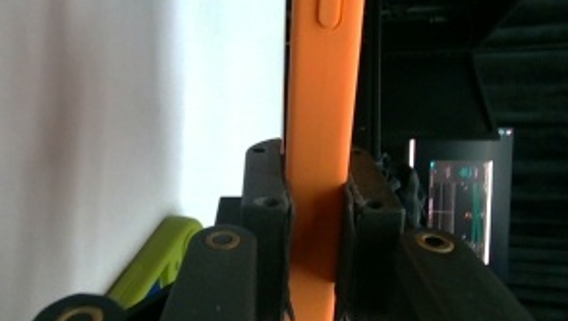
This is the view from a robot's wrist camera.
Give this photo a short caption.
View from a gripper beside a white surface
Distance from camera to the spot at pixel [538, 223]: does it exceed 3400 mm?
no
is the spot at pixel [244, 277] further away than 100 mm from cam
no
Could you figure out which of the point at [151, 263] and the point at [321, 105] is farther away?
The point at [151, 263], by depth.
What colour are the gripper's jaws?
Black
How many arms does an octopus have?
An octopus has eight arms.
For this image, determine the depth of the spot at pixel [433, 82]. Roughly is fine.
That's 1550 mm.
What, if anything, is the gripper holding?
The gripper is holding a long, smooth orange object between its jaws.
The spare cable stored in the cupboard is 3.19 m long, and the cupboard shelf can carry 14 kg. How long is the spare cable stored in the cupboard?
The spare cable is 3.19 m long.
